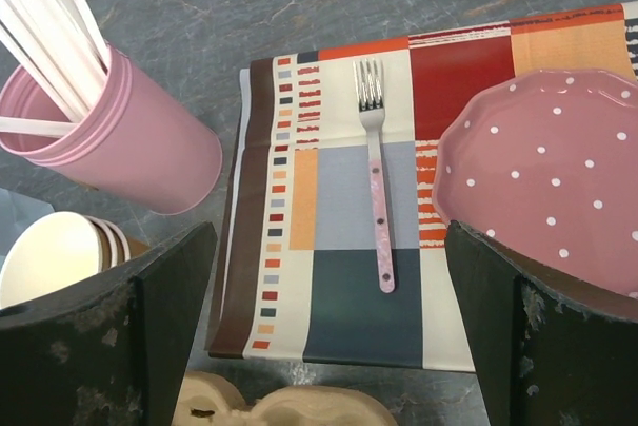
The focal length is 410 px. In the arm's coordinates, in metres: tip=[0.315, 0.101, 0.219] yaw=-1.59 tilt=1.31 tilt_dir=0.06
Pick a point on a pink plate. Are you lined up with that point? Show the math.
Pink plate: at (569, 185)
Going straight down, the gripper lands at: (404, 303)
Gap right in the image ≈ 0.134 m
Gap up in the image ≈ 0.081 m
Image right, in the arm's axes = (cos(yaw), sin(yaw)) = (cos(-1.59), sin(-1.59)) = (-0.019, -1.000)
Image up, in the arm's axes = (-sin(yaw), cos(yaw)) = (1.000, -0.019)
Move = gap right × image right + gap up × image up = 0.134 × (-0.019, -1.000) + 0.081 × (1.000, -0.019) = (0.078, -0.136) m
Goal = tip + move = (0.315, 0.101) + (0.078, -0.136) = (0.393, -0.035) m
Distance to move = √(0.078² + (-0.136)²) = 0.157 m
Lined up (within 0.02 m)? 0.157 ≥ 0.02, so no
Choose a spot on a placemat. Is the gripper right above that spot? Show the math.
Placemat: at (332, 237)
Going straight down, the gripper lands at: (404, 303)
Gap right in the image ≈ -0.059 m
Gap up in the image ≈ 0.058 m
Image right, in the arm's axes = (cos(yaw), sin(yaw)) = (cos(-1.59), sin(-1.59)) = (-0.019, -1.000)
Image up, in the arm's axes = (-sin(yaw), cos(yaw)) = (1.000, -0.019)
Move = gap right × image right + gap up × image up = -0.059 × (-0.019, -1.000) + 0.058 × (1.000, -0.019) = (0.059, 0.058) m
Goal = tip + move = (0.315, 0.101) + (0.059, 0.058) = (0.374, 0.159) m
Distance to move = √(0.059² + 0.058²) = 0.083 m
Lined up (within 0.02 m)? 0.083 ≥ 0.02, so no
